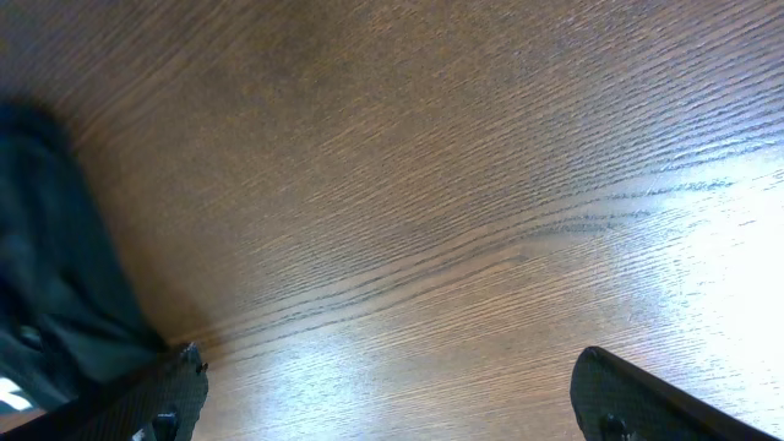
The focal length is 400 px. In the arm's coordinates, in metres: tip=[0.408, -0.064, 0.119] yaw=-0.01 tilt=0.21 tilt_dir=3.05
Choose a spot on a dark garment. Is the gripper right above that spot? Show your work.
Dark garment: at (77, 335)
Where the gripper would land: (439, 190)
Offset right in the picture ≈ -0.257 m
Offset up in the picture ≈ -0.125 m
Picture right, in the arm's axes = (cos(yaw), sin(yaw)) = (cos(-0.01), sin(-0.01)) = (1.000, -0.010)
Picture up, in the arm's axes = (-sin(yaw), cos(yaw)) = (0.010, 1.000)
Move = offset right × picture right + offset up × picture up = -0.257 × (1.000, -0.010) + (-0.125) × (0.010, 1.000) = (-0.258, -0.122) m
Target = tip + move = (0.408, -0.064) + (-0.258, -0.122) = (0.150, -0.186) m
Distance to move = √((-0.258)² + (-0.122)²) = 0.285 m
Lined up (within 0.02 m)? 0.285 ≥ 0.02, so no
